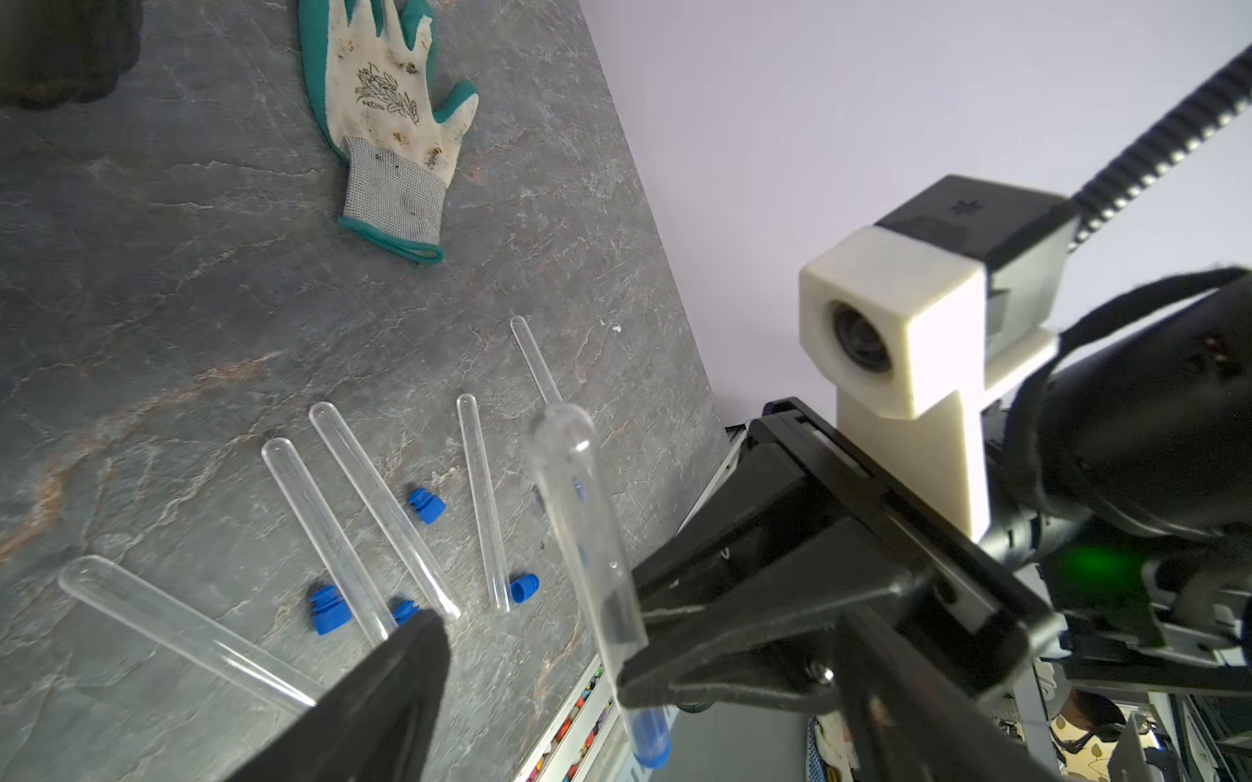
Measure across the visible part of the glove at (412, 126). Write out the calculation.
Real size: about 11.3 cm
Endpoints: (326, 136), (472, 120)
Size in pixels = sqrt((472 - 326)^2 + (136 - 120)^2) = 147 px
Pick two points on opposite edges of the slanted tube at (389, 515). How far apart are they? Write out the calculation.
Real size: about 15.2 cm
Endpoints: (316, 403), (456, 618)
Size in pixels = sqrt((456 - 316)^2 + (618 - 403)^2) = 257 px
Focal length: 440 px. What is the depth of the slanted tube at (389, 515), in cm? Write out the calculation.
Distance = focal length * real size / size in pixels = 440 * 15.2 / 257 = 26.0 cm
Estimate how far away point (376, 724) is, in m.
0.072
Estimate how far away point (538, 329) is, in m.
0.407
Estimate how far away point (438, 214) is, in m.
0.333
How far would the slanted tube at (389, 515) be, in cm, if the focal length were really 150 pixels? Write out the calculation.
Distance = focal length * real size / size in pixels = 150 * 15.2 / 257 = 8.9 cm
